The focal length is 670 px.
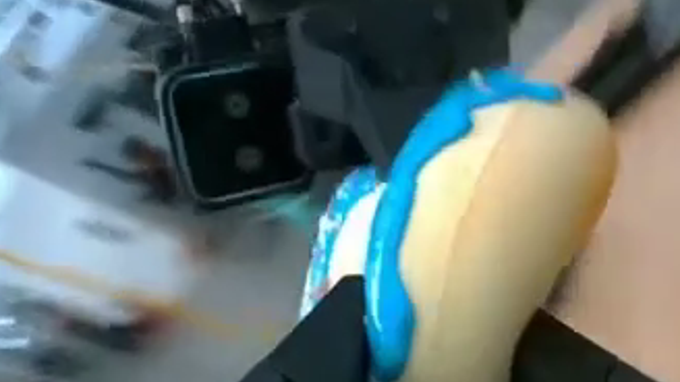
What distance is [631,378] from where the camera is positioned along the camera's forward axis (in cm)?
7.0

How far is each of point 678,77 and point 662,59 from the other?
27 millimetres

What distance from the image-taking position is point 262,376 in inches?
2.84

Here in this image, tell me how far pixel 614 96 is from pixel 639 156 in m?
0.07

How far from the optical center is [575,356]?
0.08 m

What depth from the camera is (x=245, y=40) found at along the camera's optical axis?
0.22 metres

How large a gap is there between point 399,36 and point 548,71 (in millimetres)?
580

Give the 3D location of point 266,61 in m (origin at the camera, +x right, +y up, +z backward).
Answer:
(-0.024, 0.042, -0.219)

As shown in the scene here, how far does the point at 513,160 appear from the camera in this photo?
7.9cm

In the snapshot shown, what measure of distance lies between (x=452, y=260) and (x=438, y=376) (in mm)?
14

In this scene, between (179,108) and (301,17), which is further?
(179,108)

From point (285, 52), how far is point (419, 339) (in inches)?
6.15

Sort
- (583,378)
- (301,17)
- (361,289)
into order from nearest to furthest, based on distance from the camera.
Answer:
(583,378), (361,289), (301,17)

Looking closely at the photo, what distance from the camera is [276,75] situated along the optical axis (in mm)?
220

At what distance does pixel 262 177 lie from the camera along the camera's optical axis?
22.8 centimetres

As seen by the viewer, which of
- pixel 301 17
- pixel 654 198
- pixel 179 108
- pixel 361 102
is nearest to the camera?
pixel 361 102

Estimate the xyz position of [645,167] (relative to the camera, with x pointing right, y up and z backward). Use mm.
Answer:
(236, 19, -513)

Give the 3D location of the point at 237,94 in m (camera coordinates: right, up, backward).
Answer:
(-0.033, 0.031, -0.219)

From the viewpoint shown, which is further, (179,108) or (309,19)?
(179,108)

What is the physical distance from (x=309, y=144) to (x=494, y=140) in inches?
4.78

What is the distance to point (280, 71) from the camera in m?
0.22

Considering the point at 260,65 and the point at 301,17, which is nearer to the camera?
the point at 301,17

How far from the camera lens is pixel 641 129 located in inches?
21.22
